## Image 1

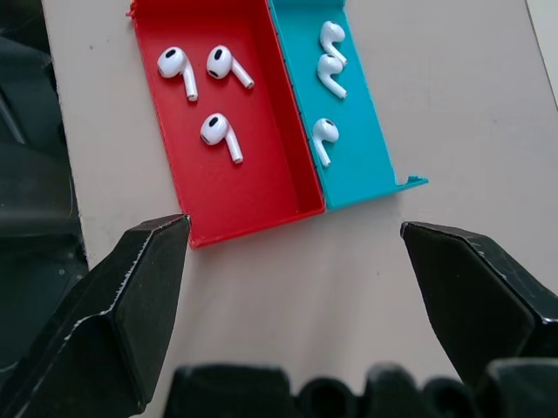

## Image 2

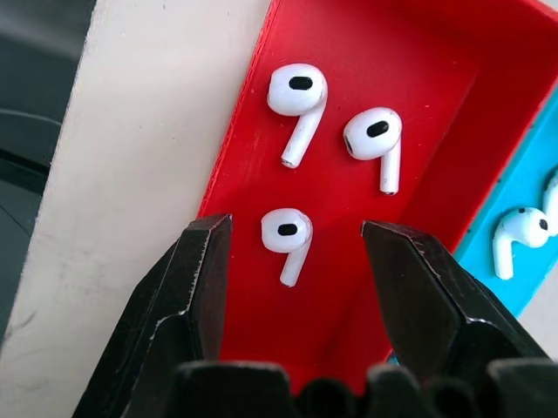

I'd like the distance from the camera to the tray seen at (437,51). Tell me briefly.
Looks like 4.3 in.
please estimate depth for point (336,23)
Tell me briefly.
Around 4.1 in.
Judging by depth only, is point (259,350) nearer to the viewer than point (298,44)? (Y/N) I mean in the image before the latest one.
Y
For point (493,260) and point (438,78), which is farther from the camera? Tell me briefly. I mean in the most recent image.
It's point (493,260).
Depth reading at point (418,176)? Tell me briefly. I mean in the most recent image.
Point (418,176) sits about 4.9 in away.
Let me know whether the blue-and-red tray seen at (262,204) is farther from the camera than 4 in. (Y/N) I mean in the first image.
Y
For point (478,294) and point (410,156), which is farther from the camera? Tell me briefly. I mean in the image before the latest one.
Point (410,156), I'd say.
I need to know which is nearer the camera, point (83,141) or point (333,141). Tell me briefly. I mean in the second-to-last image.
Point (83,141), I think.
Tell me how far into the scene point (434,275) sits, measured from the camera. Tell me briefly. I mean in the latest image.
That's 2.7 in.
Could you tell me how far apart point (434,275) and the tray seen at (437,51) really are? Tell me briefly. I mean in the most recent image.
Looks like 3.1 in.
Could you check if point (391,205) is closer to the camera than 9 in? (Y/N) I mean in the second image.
Y
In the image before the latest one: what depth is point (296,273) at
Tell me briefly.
That's 8.3 in.
